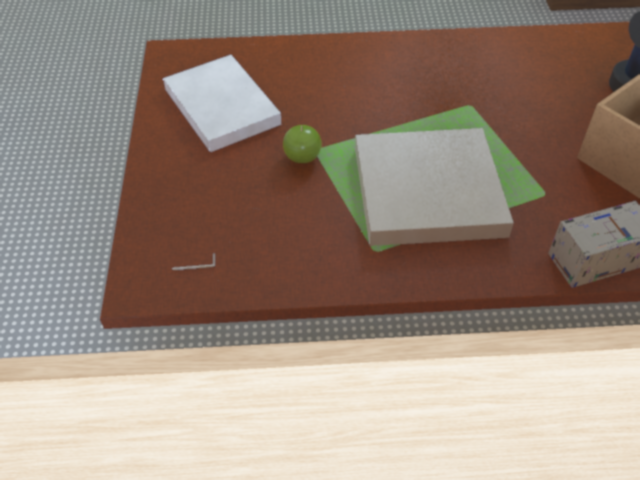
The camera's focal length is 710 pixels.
Which one's further back, the box @ (430, 187) or the spot at (122, 124)?
the spot at (122, 124)
Compared with the spot at (109, 159), is the spot at (600, 105) closer to the camera?
yes
How much greater is the camera distance to the spot at (192, 111) than to the spot at (327, 306)?
0.24 m
camera to the spot at (206, 93) distance pls
1.32 m
